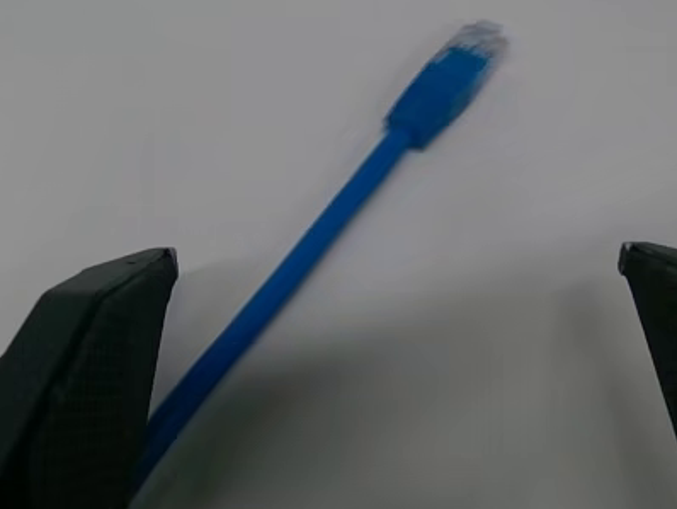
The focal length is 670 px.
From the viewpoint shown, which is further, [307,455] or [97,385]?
[307,455]

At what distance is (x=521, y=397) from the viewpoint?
0.106 metres

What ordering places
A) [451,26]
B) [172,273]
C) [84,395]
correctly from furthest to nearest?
[451,26] → [172,273] → [84,395]

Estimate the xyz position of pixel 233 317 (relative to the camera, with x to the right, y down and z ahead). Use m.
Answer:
(-0.016, 0.010, 0.106)

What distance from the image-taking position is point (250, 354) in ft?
0.339

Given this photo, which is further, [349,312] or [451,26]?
[451,26]

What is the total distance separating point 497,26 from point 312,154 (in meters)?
0.061

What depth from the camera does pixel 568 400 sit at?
0.347 feet

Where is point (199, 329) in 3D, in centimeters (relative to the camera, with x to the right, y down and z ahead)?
(-2.1, 1.1, 10.4)

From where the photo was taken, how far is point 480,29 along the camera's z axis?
0.152 metres

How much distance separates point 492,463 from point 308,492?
0.089 feet

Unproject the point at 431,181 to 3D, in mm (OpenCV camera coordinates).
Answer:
(18, -14, 127)

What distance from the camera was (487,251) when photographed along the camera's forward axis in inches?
4.70

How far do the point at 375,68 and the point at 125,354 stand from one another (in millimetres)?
87

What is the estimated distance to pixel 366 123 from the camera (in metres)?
0.133

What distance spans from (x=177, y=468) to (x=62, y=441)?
3.2cm

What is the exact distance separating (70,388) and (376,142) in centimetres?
8.2

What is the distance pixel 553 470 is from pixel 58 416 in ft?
0.232

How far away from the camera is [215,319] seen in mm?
105

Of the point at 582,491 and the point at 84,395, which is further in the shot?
the point at 582,491

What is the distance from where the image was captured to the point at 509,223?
4.86 inches

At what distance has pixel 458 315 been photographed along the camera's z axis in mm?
112

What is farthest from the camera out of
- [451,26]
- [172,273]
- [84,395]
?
[451,26]
